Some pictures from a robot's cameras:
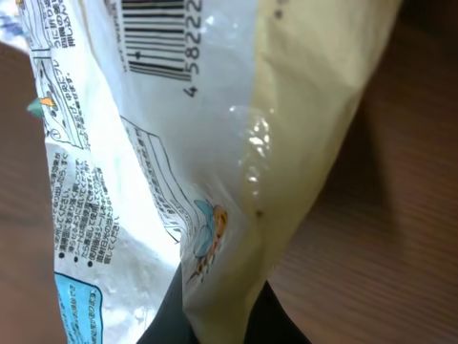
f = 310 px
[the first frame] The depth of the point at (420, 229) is 17.2 cm.
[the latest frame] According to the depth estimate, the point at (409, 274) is 18.3 cm from the camera.
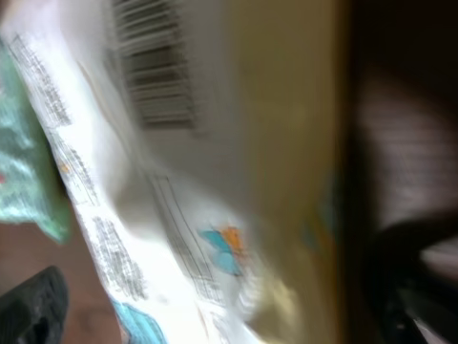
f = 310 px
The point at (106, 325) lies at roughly 23.9 cm from the camera.
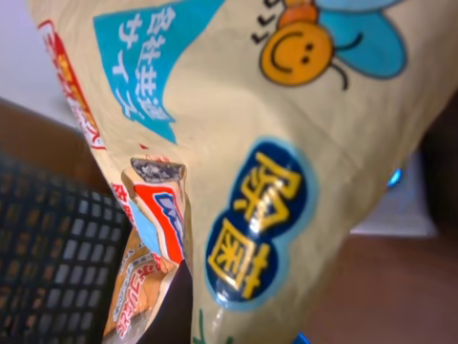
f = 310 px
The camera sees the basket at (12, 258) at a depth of 38.9 cm.
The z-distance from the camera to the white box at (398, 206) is 26.6 cm.
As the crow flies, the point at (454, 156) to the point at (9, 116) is 92.2 cm.
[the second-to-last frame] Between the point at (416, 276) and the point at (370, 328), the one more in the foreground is the point at (416, 276).
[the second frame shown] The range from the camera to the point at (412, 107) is 7.6 cm.
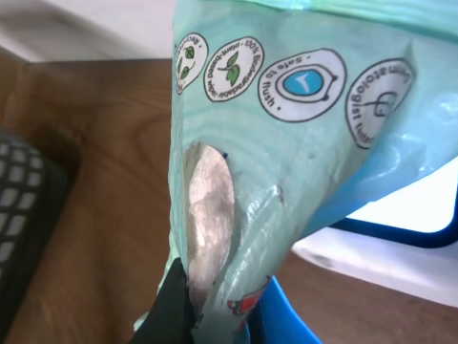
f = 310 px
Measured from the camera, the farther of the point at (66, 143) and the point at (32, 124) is the point at (32, 124).
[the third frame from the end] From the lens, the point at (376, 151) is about 8.4 cm away.
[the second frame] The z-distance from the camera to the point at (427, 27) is 6.9 cm.
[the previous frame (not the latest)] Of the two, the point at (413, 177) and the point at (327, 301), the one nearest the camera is the point at (413, 177).
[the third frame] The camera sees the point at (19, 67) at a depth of 64.4 cm.
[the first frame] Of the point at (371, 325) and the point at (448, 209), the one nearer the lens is the point at (448, 209).
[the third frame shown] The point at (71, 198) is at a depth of 45.1 cm.
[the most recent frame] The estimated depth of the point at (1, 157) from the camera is 34.4 cm.
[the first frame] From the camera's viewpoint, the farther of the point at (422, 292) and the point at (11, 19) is the point at (422, 292).
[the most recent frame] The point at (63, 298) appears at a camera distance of 36.2 cm.
